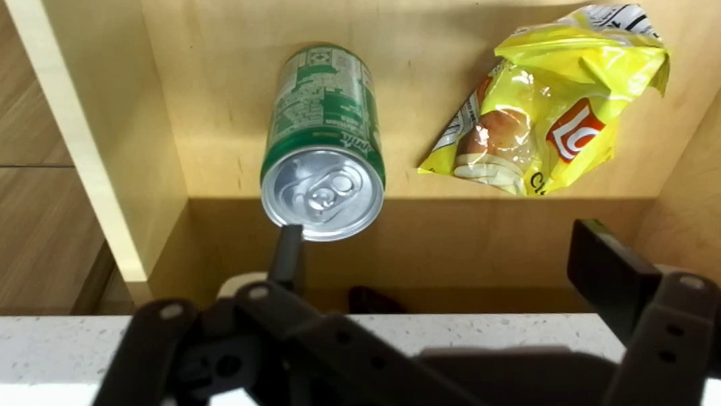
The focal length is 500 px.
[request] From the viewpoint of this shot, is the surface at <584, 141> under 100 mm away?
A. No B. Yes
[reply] A
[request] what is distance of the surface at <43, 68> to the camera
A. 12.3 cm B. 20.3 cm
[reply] B
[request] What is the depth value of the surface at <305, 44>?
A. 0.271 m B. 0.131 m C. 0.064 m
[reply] A
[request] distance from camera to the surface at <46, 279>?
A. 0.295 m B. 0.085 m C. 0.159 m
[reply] A
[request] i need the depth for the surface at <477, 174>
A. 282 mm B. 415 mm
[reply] A
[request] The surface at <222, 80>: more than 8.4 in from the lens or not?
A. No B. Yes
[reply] B
